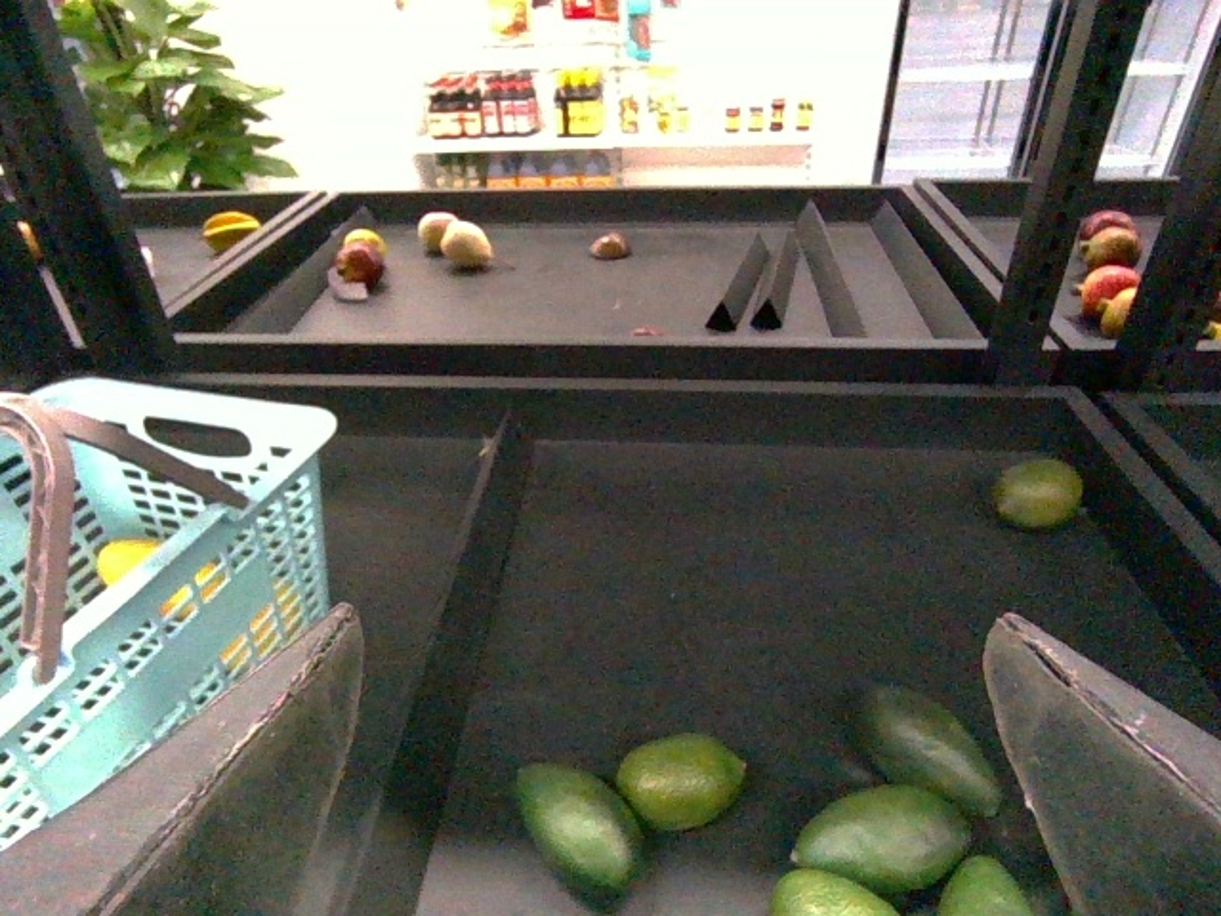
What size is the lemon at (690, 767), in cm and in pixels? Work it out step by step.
Actual span ≈ 7.0 cm
Endpoints: (641, 817), (718, 740)
Span in pixels = √((718 − 641)² + (817 − 740)²) = 109 px
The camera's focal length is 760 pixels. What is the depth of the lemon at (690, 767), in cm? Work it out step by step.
Distance = focal length × actual span / span in pixels = 760 × 7.0 / 109 = 48.8 cm
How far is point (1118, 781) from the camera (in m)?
0.077
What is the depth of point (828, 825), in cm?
44.8
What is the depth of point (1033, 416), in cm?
83.2
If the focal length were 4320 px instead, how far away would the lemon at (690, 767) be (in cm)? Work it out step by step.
Distance = focal length × actual span / span in pixels = 4320 × 7.0 / 109 = 277.4 cm
